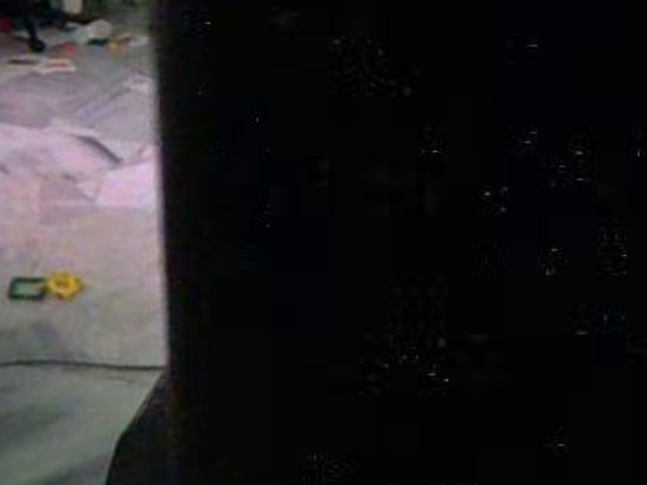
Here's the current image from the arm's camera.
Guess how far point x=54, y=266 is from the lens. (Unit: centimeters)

146.9 cm.

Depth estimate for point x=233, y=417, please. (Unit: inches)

2.2 in.

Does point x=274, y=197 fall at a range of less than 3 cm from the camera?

No.

